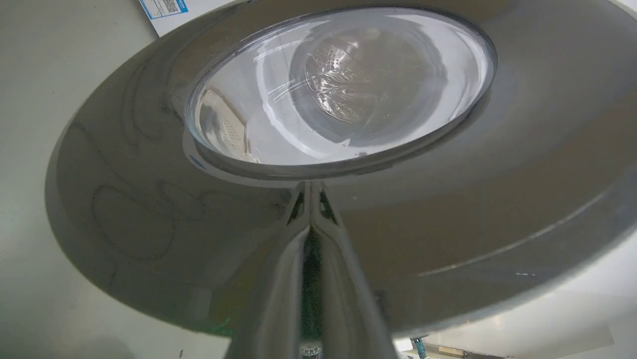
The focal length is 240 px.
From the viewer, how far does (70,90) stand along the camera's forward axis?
1.366 feet

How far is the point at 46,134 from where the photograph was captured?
39.1cm

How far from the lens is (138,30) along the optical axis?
535mm

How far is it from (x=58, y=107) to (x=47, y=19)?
0.470 feet

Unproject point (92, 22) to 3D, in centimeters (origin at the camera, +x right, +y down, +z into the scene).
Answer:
(-41.7, -28.4, 43.4)

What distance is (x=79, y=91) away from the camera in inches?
16.93

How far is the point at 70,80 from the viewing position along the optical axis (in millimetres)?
415

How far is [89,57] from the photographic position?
0.439 metres

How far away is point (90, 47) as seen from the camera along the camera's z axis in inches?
17.21

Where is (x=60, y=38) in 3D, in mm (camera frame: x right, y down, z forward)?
(-437, -233, 392)

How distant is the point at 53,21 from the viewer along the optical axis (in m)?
0.378

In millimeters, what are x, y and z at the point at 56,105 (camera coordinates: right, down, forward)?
(-446, -118, 400)

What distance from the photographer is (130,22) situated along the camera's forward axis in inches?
20.28
